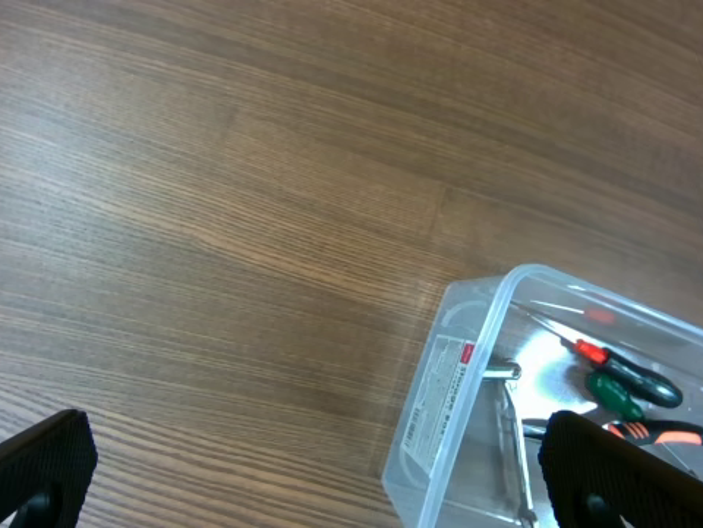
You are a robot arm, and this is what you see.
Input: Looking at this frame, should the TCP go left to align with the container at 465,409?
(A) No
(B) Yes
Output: A
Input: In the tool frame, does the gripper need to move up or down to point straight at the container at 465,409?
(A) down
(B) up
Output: A
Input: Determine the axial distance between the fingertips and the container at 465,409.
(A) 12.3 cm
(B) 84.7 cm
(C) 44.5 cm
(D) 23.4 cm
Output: A
